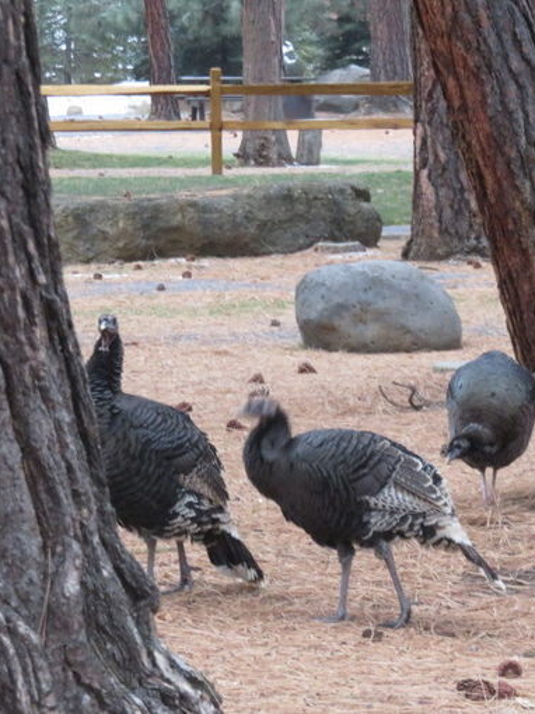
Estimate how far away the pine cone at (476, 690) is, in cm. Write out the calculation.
Edges: (455, 688), (496, 691)
Real size ≈ 10.9 cm
Size in the image = sqrt((496 - 455)^2 + (691 - 688)^2) = 41 px
Focal length ≈ 3400 px
Distance from the camera = focal length * real size / size in the image = 3400 * 10.9 / 41 = 903.9 cm
